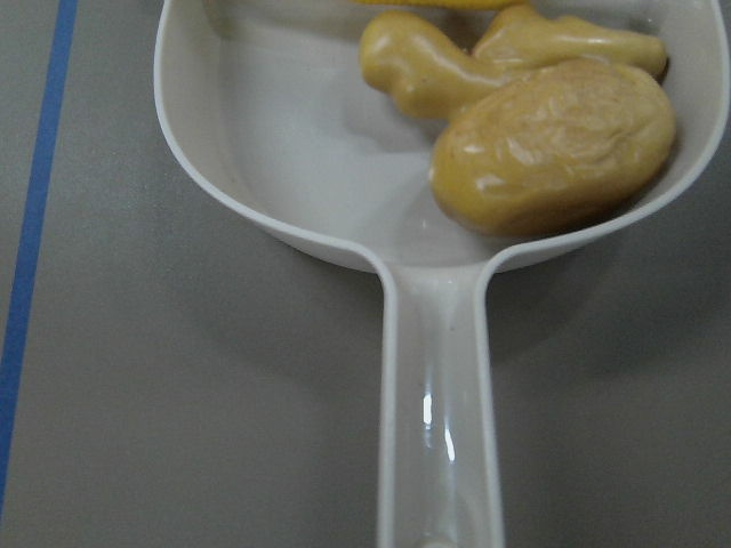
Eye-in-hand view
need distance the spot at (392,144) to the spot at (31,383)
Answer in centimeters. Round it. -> approx 19 centimeters
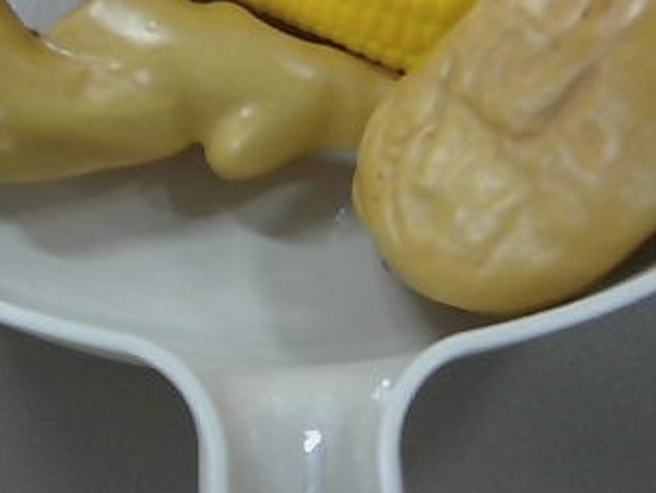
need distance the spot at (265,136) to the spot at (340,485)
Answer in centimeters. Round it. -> approx 8 centimeters
